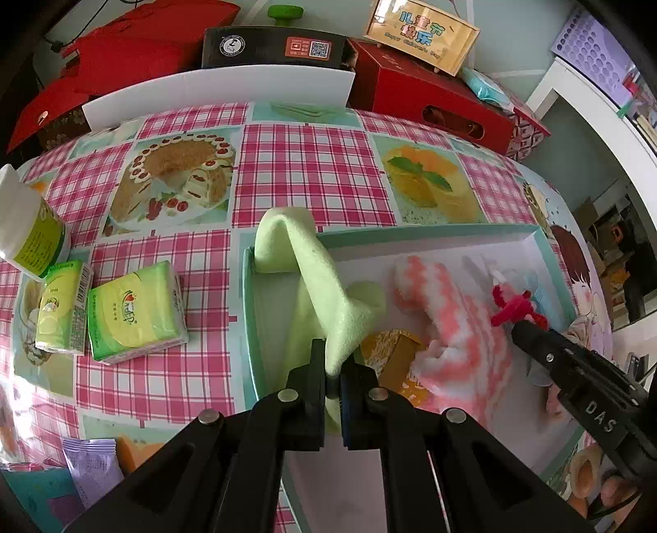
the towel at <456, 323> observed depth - 4.7 in
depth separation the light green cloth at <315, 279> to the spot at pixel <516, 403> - 2.1 in
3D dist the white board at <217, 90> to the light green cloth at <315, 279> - 12.2 in
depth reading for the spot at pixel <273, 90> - 9.7 in
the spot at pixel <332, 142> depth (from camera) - 8.4 in
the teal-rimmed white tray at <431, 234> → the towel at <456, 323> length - 2.8 in
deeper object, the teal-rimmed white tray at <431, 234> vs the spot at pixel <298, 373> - The teal-rimmed white tray at <431, 234>
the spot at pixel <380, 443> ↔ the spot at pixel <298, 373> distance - 1.7 in
